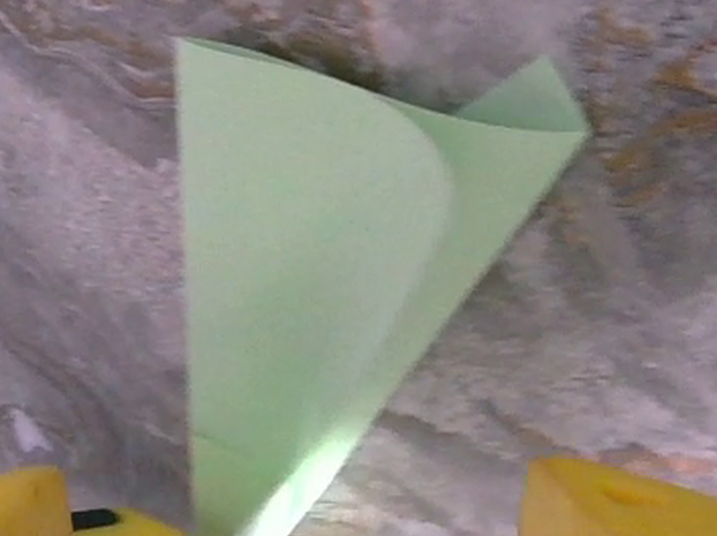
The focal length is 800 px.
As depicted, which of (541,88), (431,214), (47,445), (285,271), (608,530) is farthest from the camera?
(47,445)

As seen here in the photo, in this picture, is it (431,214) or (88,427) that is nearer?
(431,214)

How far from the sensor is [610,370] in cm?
13.8

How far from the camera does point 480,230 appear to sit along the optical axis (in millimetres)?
140

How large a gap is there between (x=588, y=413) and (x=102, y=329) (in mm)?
138

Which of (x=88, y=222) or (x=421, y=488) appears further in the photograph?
(x=88, y=222)

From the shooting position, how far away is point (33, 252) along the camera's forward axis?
0.229 meters

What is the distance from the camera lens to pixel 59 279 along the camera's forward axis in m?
0.226

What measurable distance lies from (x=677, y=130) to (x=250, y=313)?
10.2cm

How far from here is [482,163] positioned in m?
0.135

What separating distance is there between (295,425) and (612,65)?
0.365 feet

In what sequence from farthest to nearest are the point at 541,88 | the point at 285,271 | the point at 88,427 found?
the point at 88,427, the point at 285,271, the point at 541,88

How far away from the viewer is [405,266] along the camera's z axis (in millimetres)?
153

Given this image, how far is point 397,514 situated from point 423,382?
0.038 meters

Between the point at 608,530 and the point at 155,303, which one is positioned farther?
the point at 155,303

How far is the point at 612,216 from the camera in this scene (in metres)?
0.126

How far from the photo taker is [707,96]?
112mm

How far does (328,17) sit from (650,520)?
0.322ft

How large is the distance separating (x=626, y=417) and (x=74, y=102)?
143mm

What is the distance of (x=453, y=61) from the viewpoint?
131 millimetres

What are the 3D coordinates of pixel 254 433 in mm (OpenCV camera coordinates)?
(-26, 41, 200)

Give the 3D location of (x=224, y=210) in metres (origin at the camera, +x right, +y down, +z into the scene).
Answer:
(-0.030, -0.013, 0.175)

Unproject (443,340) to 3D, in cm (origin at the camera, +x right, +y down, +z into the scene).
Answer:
(1.6, 1.3, 15.5)
